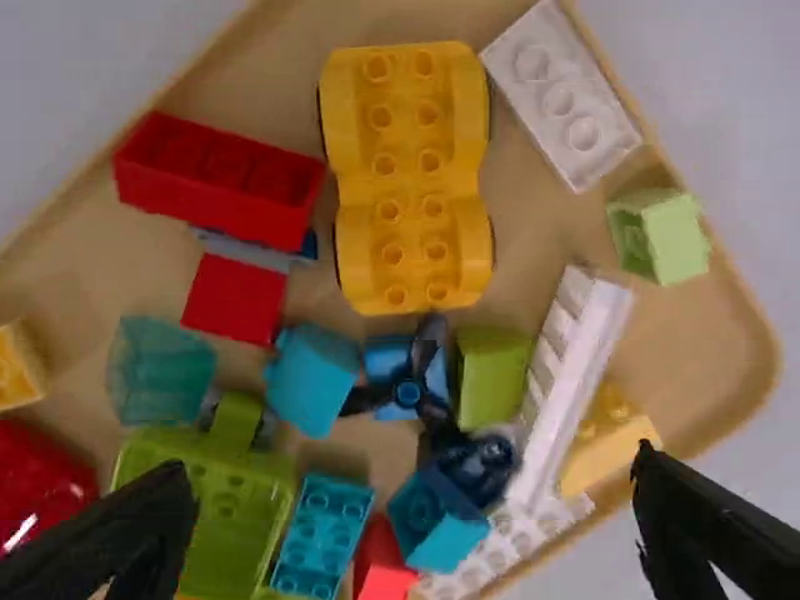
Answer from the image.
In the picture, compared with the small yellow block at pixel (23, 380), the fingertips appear lower.
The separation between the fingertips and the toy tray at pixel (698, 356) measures 19 cm.
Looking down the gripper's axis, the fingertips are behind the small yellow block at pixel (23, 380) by 9 cm.
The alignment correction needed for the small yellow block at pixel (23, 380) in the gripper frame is 16 cm left and 4 cm down.
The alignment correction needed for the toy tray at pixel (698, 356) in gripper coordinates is 13 cm right and 5 cm down.
